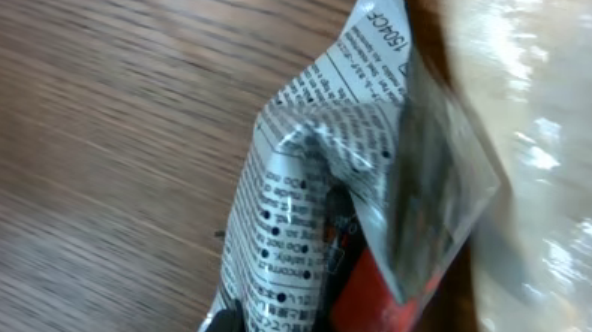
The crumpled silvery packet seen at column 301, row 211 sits 7.7 cm from the camera.
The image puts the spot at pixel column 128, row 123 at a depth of 12.5 cm.
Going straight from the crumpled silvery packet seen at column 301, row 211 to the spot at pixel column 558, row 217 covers 6.1 cm.
